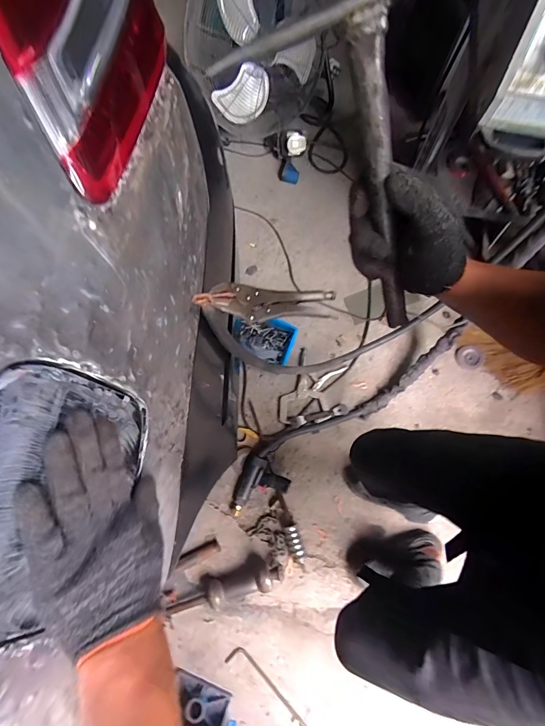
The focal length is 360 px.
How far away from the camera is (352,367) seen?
1.258m

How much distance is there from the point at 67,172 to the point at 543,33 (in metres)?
0.864

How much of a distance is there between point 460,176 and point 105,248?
1145 mm

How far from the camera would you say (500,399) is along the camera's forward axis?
1254 millimetres

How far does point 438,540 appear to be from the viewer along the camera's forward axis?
42.44 inches

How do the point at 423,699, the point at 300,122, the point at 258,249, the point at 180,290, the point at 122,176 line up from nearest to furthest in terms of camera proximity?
the point at 122,176, the point at 180,290, the point at 423,699, the point at 258,249, the point at 300,122

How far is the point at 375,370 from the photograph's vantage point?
1261 mm

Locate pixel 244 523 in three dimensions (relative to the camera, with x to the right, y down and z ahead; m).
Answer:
(-0.090, 0.502, 1.131)

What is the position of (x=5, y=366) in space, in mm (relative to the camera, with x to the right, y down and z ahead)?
(-187, 2, 252)

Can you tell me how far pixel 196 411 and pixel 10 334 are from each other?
34.67 inches

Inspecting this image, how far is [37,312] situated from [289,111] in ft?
5.720

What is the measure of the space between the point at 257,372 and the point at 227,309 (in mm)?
762

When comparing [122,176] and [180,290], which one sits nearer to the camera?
[122,176]

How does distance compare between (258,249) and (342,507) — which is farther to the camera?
(258,249)

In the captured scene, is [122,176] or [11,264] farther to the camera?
[122,176]

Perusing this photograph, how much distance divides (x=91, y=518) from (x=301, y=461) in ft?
3.185

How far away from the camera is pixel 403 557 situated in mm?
1091

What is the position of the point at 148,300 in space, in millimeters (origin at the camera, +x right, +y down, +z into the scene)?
(-131, -66, 383)

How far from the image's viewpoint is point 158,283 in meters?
0.401

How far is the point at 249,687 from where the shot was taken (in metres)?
1.000

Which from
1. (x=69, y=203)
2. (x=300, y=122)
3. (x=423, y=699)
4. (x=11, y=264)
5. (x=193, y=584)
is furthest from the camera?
(x=300, y=122)

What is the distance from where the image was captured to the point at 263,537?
43.82 inches

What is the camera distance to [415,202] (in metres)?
0.287
